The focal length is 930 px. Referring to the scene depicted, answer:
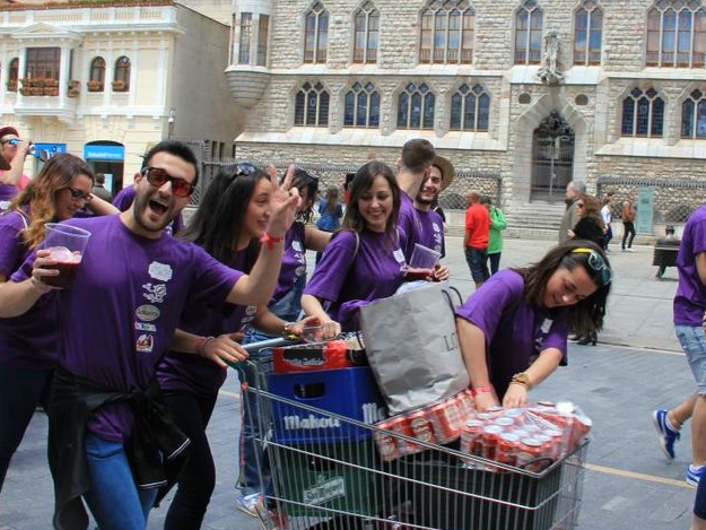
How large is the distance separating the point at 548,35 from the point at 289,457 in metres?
33.4

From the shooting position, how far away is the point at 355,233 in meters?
4.58

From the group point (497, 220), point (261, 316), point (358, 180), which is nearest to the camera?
point (261, 316)

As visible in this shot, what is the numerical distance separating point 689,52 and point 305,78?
14765mm

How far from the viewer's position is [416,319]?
3131 millimetres

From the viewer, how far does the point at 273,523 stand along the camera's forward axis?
3.22m

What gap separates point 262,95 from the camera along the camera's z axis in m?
38.0

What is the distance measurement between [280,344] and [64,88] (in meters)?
37.1

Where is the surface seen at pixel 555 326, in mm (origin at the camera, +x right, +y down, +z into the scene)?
(789, 238, 3615)

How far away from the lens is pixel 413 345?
3.10 meters

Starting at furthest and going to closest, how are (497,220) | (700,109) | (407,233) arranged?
1. (700,109)
2. (497,220)
3. (407,233)

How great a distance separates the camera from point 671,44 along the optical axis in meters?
33.8

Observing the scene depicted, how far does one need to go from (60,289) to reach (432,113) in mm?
34083

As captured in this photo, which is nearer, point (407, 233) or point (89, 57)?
point (407, 233)

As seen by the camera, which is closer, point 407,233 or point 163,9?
point 407,233

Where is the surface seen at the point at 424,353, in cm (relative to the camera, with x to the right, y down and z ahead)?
(24, 29, 310)

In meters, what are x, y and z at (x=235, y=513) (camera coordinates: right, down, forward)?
(-0.62, 1.30, 4.92)

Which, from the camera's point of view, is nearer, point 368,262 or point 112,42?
point 368,262

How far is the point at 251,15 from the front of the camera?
3746cm

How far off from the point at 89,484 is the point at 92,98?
37.0 m

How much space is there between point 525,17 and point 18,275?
34.0m

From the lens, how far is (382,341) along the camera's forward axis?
310 cm

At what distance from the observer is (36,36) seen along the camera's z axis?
38290 millimetres
